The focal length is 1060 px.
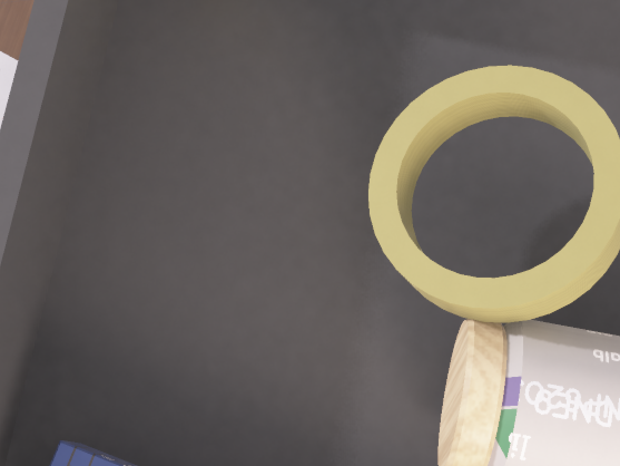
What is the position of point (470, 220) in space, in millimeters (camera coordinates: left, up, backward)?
(-72, 6, -481)

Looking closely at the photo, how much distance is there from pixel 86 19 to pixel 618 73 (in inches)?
9.63

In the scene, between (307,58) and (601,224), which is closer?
(601,224)

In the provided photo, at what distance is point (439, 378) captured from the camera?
1.524ft

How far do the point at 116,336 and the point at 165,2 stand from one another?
0.161 m

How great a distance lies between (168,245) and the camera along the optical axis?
47.8cm

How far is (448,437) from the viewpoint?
41.8cm

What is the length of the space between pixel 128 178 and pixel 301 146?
8.1 centimetres

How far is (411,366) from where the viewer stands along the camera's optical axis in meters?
0.466

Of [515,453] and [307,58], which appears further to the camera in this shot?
[307,58]

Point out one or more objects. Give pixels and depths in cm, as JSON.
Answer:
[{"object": "jar", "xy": [577, 417], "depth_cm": 39.1}]

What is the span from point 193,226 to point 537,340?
0.538ft

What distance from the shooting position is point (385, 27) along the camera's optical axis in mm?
502

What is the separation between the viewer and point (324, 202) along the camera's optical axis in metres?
0.483

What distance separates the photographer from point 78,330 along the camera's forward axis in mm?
470

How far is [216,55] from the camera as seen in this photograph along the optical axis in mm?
499

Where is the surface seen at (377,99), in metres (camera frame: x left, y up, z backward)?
(-0.032, 0.062, -0.494)
